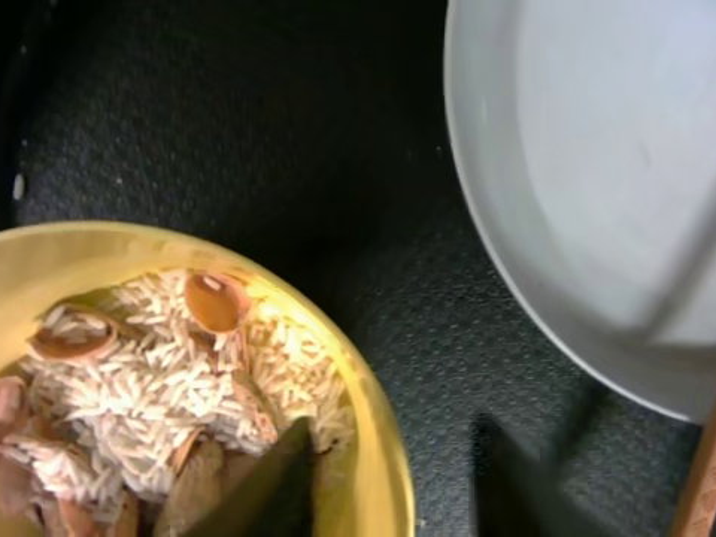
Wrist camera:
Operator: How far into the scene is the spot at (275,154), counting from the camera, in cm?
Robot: 14.0 centimetres
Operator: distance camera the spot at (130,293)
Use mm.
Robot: 126 millimetres
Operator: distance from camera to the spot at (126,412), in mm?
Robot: 123 millimetres
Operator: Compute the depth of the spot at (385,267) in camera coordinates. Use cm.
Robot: 14.1 centimetres
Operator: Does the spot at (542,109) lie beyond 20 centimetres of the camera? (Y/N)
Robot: N
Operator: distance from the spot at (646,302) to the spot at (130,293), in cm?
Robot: 14.4 centimetres
